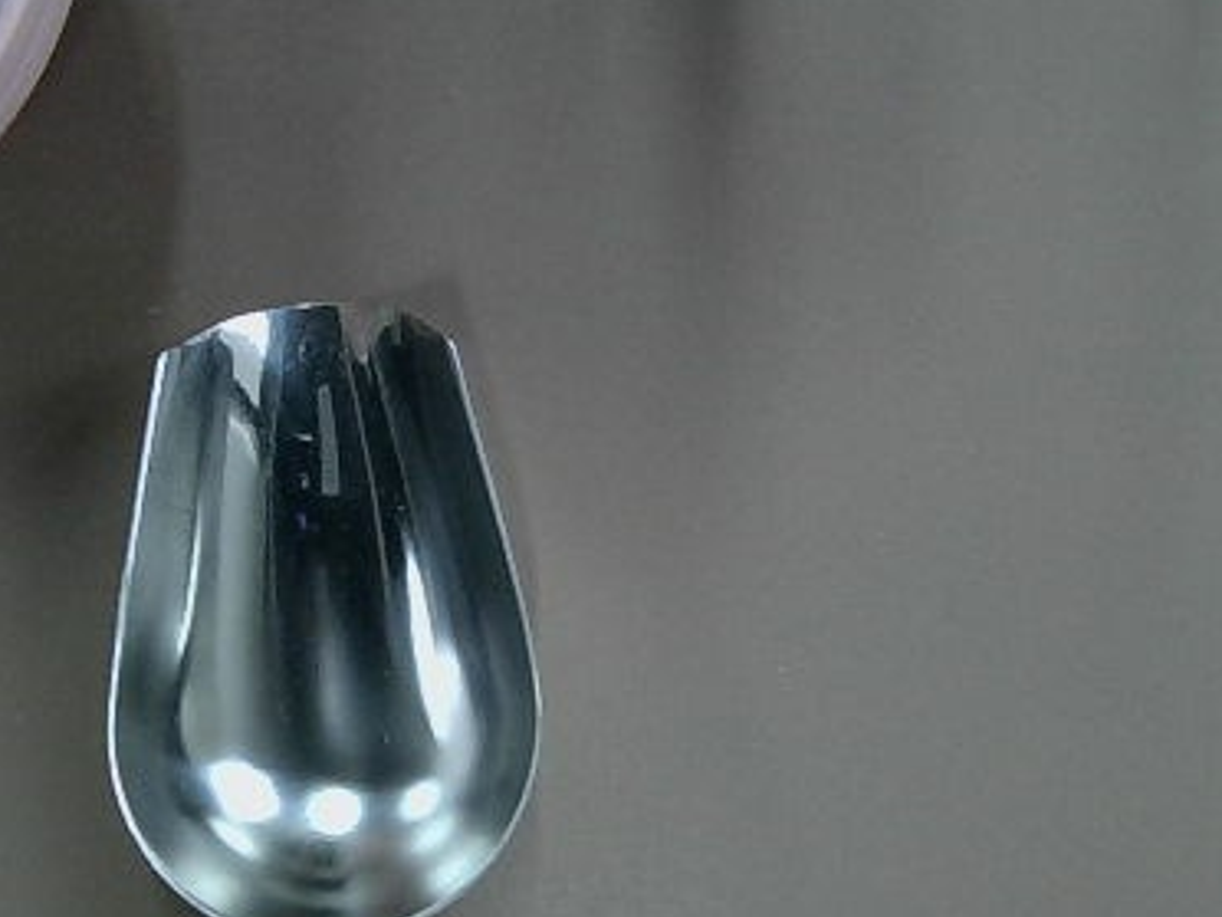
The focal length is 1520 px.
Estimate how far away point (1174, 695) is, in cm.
37.0
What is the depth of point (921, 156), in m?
0.36
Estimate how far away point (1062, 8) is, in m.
0.35
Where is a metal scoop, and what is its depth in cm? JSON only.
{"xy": [320, 642], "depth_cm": 34.7}
